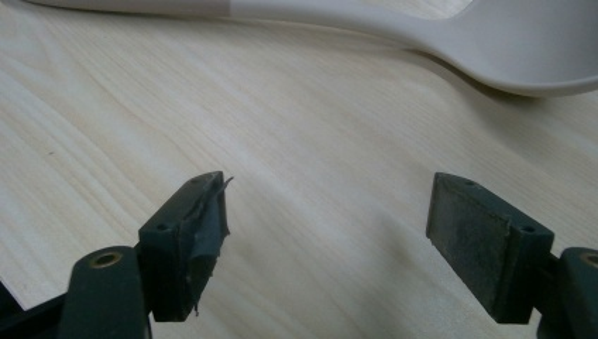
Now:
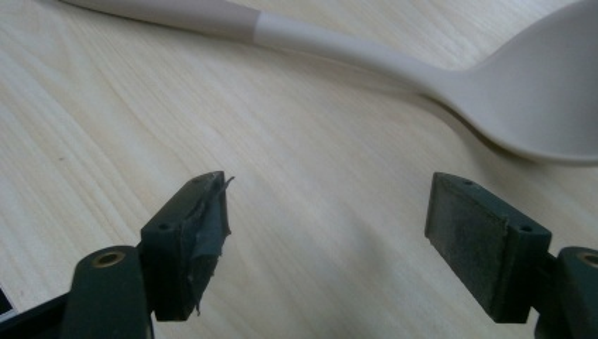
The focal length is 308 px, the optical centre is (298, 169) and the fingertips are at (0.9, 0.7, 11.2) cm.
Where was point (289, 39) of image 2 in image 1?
[266, 10]
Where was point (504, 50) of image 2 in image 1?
out of view
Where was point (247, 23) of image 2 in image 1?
out of view
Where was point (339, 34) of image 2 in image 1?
out of view
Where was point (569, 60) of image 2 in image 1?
out of view
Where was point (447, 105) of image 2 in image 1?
[435, 55]
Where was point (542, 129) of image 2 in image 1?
[535, 64]
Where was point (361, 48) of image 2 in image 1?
[340, 9]
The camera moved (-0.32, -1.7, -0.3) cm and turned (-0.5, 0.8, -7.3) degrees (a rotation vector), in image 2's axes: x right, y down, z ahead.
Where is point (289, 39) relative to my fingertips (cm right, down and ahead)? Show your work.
In image 1: (266, 10)
Lens distortion: small
With the camera's turn undone = (266, 10) rotated by (0.5, -0.8, 7.3) degrees = (282, 3)
Parallax in y = 3 - 39 = -36 px
Pixels from centre = 3 - 169 = -166 px
Depth = (focal length · move down - pixels from centre · move ahead) / parallax = (308 · (-1.7) - (-166) · (-0.3)) / (-36) = (-523.6 - 49.8) / (-36) = -573.4 / (-36) = 15.9 cm
Right of the camera = (x - centre x) · depth / focal length = (289 - 298) · 15.9 / 308 = -0.5 cm
Down from the camera = (y - centre y) · depth / focal length = (39 - 169) · 15.9 / 308 = -6.7 cm
Offset = (right, down, depth) - fingertips = (-0.5, -6.7, 15.9) - (0.9, 0.7, 11.2) = (-1.4, -7.4, 4.7) cm
Would the fingertips close on that exact spot? no
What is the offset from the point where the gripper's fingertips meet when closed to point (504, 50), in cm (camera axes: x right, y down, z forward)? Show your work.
In image 1: out of view, so can't triangulate
Estimated depth ≈ 17.0 cm
Right of the camera ≈ 11.5 cm
Down from the camera ≈ -6.7 cm
Offset = (right, down, depth) - fingertips = (11.5, -6.7, 17.0) - (0.9, 0.7, 11.2) = (10.6, -7.4, 5.8) cm
Would the fingertips close on that exact spot? no
